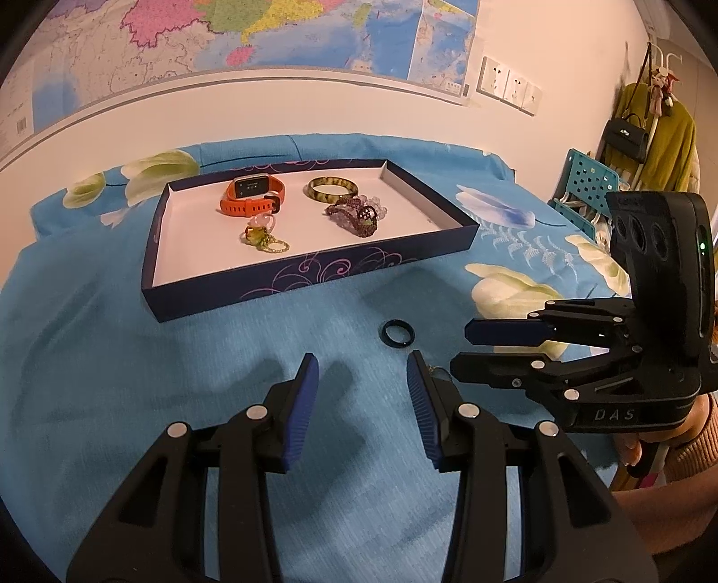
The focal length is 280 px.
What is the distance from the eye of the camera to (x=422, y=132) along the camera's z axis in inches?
18.03

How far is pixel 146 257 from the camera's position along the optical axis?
6.11 inches

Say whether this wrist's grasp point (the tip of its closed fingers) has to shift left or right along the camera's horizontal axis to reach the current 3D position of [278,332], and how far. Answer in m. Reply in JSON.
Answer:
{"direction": "left", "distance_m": 0.053}

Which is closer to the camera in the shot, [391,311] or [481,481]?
[481,481]

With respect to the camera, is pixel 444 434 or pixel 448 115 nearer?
pixel 444 434

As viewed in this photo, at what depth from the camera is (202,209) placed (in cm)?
25.7

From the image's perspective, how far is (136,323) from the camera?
147 millimetres

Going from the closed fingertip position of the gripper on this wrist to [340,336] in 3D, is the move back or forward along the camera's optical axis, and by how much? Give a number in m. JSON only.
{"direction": "forward", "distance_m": 0.045}

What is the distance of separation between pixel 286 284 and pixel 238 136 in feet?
0.95

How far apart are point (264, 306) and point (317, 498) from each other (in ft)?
0.42

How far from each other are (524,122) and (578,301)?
64.6 centimetres

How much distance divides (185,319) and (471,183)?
1.614 feet

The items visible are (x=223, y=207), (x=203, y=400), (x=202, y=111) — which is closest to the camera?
(x=203, y=400)

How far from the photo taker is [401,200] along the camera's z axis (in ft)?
1.11

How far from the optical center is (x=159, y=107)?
23.7 centimetres

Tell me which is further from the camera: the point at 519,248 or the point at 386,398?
the point at 519,248

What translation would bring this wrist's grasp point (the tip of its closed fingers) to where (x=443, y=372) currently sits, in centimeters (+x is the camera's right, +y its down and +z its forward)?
(5.3, 1.9, 3.5)

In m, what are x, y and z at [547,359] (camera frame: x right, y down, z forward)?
(0.093, 0.035, 0.113)

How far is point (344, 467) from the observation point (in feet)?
0.38

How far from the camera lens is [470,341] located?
0.18 m

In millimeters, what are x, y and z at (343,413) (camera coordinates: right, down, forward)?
(-10, 67, 138)

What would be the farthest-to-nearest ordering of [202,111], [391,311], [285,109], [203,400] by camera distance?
1. [285,109]
2. [202,111]
3. [391,311]
4. [203,400]

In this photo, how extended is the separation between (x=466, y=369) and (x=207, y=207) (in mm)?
290

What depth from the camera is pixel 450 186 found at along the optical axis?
0.41 meters

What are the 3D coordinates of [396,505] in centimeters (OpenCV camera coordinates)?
(1.7, 10.6, 10.4)

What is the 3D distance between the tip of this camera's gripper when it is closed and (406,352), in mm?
53

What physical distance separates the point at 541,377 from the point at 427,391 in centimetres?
6.2
